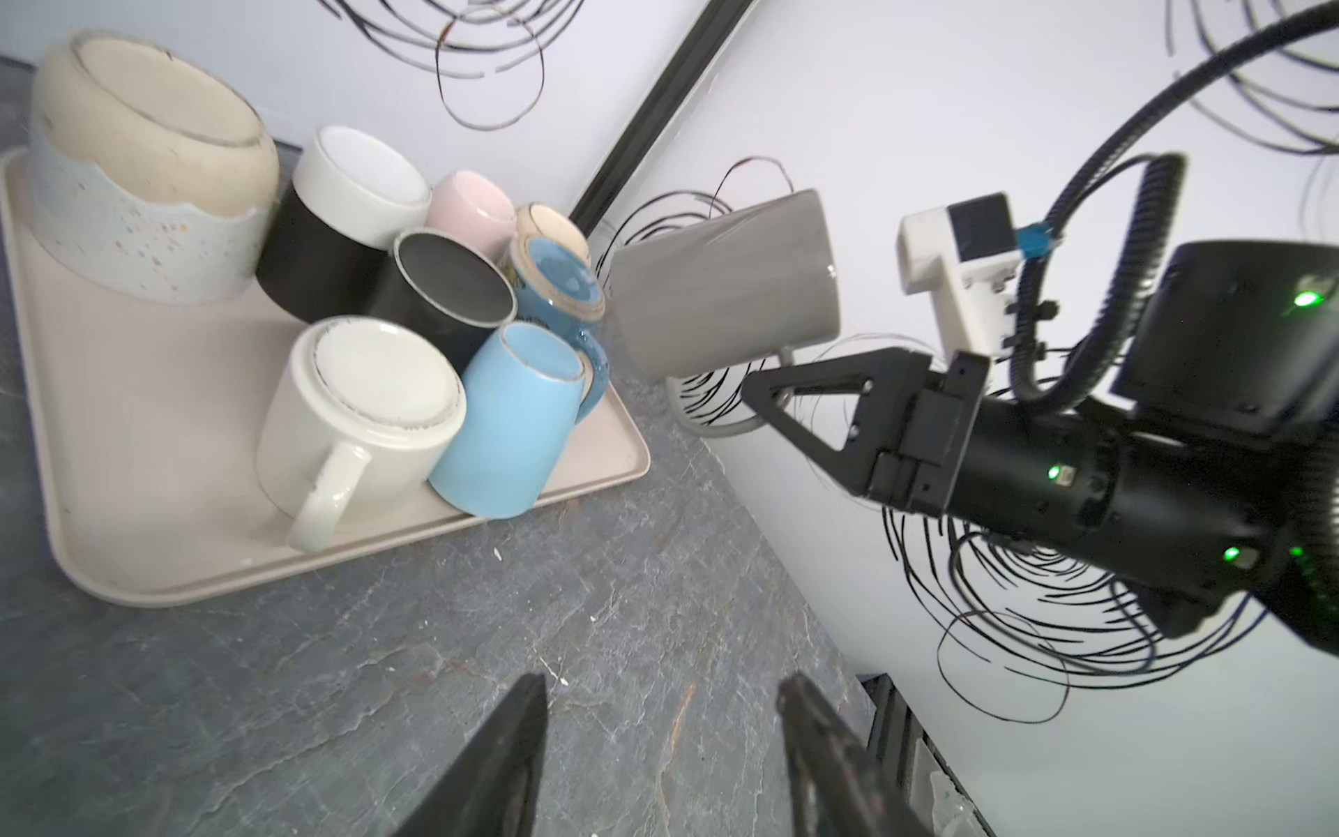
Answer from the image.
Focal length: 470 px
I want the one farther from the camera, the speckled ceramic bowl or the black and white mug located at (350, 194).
The black and white mug is the more distant one.
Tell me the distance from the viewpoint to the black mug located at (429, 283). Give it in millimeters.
Its depth is about 281 mm.
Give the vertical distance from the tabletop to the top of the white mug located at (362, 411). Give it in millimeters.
It reaches 86 mm.
